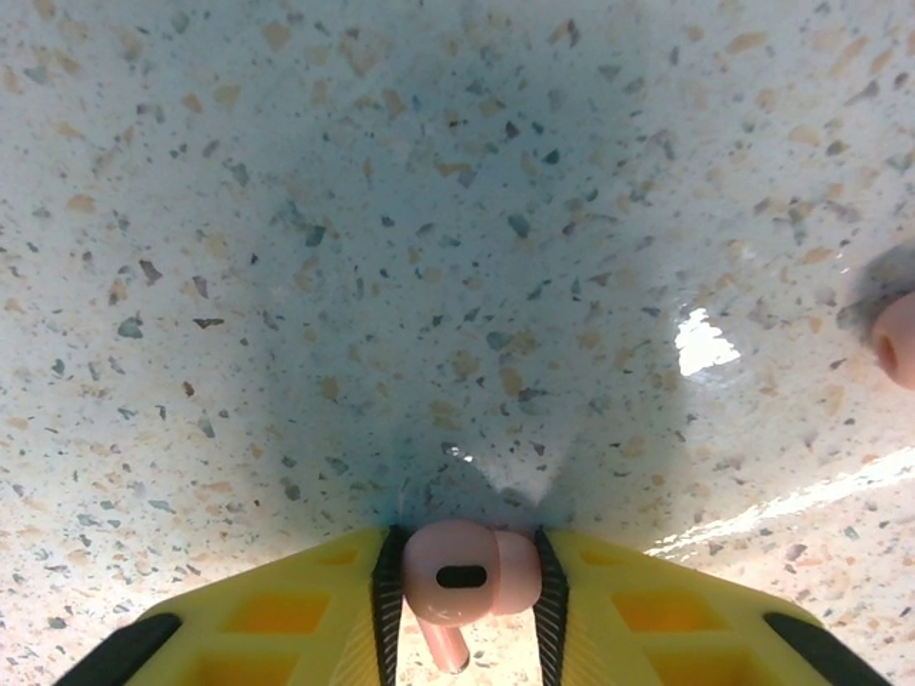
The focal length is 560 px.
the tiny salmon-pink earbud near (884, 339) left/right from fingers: Right by 5.0 cm
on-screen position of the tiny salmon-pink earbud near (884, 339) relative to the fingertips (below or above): Above
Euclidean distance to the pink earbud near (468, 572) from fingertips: 0.8 cm
